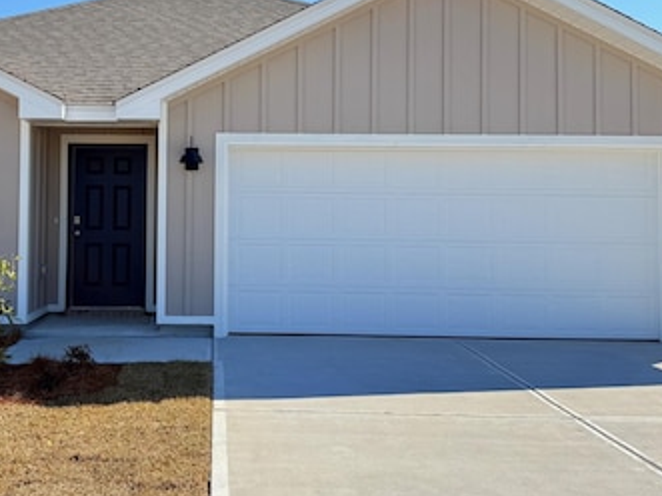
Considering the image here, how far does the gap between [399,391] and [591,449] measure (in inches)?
65.6

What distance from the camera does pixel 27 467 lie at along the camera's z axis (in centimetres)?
421

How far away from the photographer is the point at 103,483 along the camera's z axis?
159 inches

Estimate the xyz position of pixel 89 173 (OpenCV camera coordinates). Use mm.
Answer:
(-3297, -1015, 9946)

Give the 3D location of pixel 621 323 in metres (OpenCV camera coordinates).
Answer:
(3.18, 0.81, 9.25)

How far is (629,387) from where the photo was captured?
710 centimetres

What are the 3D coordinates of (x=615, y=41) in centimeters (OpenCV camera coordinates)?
(304, -227, 869)

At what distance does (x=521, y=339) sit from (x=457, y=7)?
3790 mm

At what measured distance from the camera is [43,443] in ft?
15.2

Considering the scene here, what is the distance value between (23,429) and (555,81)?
6.69 m

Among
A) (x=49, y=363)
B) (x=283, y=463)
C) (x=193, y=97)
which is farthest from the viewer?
(x=193, y=97)

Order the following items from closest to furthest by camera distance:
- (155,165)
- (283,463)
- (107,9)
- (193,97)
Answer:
(283,463) → (193,97) → (155,165) → (107,9)

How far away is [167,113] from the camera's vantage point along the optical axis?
8253mm

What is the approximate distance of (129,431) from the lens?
4968 mm

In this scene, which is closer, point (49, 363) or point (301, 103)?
point (49, 363)

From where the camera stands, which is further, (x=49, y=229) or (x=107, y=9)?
(x=107, y=9)

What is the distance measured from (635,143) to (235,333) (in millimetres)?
4907

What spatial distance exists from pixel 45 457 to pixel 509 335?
5949 millimetres

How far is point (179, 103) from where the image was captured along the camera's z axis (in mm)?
8258

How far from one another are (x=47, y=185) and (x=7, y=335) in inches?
95.0

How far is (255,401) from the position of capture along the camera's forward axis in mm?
5969

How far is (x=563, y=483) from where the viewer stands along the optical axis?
15.2 feet

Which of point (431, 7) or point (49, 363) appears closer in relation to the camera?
point (49, 363)
